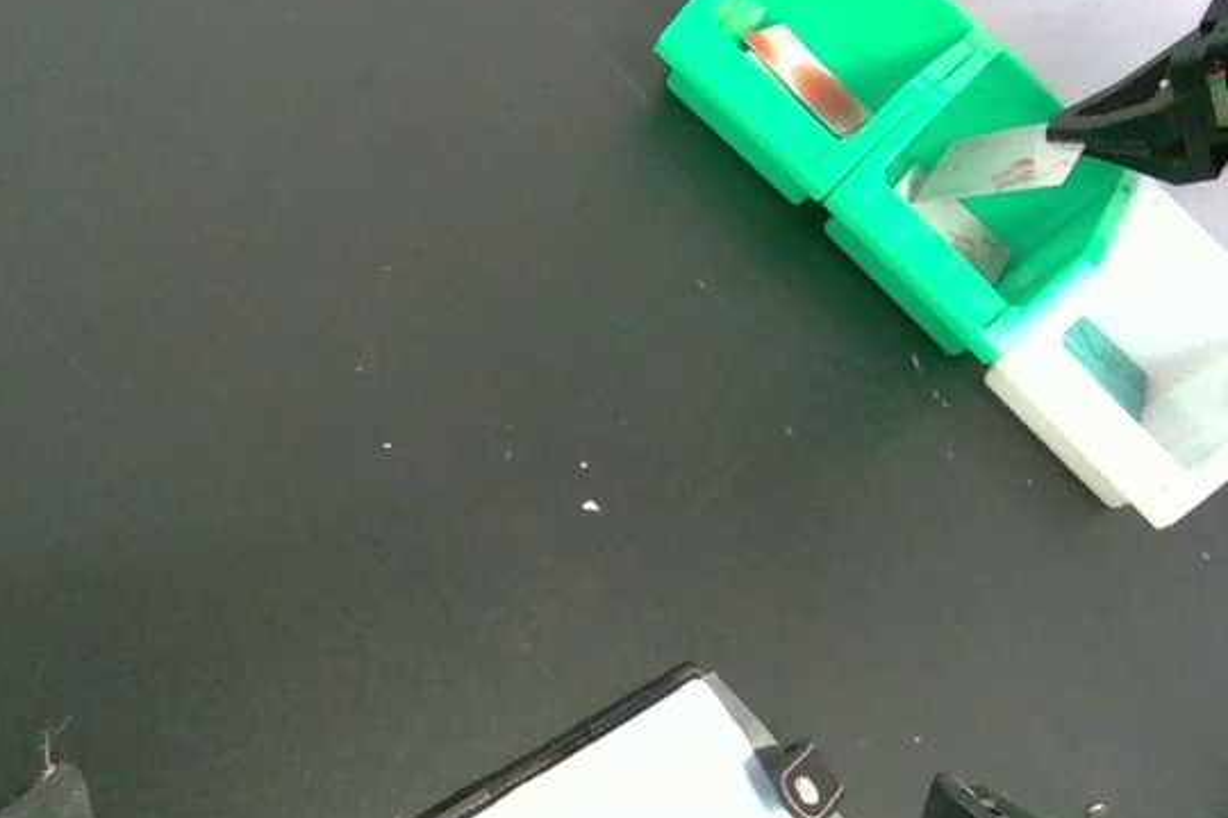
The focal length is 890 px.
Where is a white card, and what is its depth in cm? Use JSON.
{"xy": [1008, 162], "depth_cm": 50.5}
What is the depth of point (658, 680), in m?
0.311
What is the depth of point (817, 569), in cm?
36.8
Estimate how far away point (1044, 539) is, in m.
0.443
